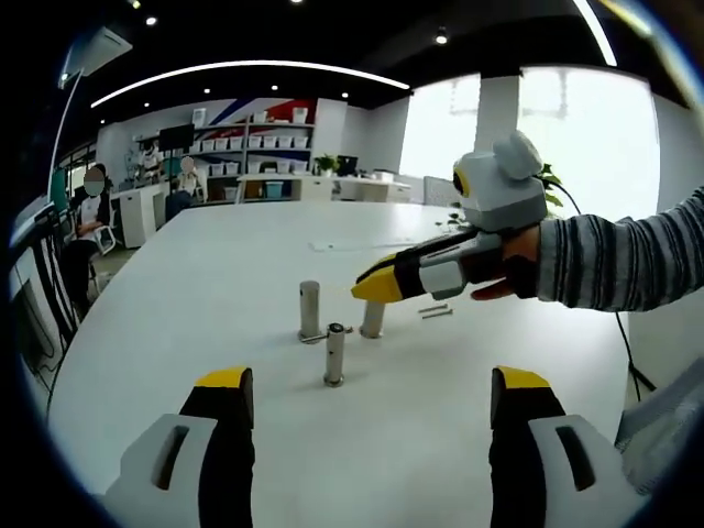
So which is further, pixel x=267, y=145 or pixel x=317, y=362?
pixel x=267, y=145
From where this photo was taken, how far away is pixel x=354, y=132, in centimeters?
about 514.7 cm
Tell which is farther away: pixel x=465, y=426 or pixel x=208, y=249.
pixel x=208, y=249
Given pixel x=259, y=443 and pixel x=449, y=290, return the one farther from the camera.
pixel x=449, y=290
